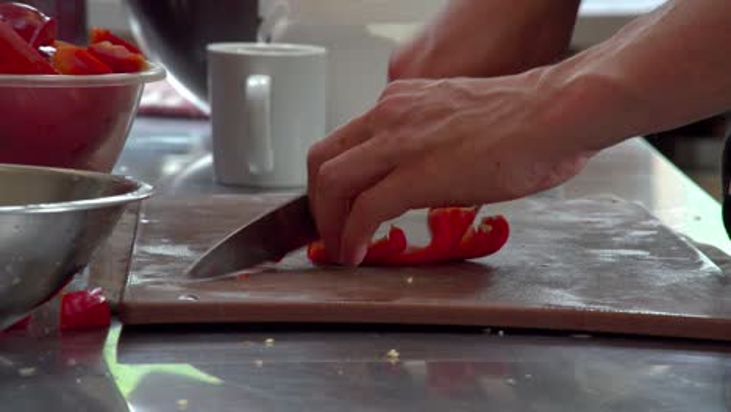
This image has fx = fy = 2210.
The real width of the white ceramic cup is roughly 9 centimeters.
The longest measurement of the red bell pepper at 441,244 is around 12 centimeters.
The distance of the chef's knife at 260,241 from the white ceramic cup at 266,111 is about 35 centimeters.
